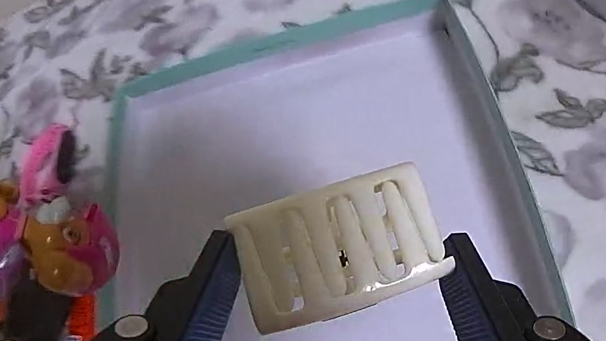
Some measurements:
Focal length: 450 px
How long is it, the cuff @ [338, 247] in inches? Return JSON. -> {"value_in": 1.9}
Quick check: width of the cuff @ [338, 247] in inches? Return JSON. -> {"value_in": 1.2}
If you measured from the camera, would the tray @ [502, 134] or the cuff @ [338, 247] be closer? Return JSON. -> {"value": "cuff"}
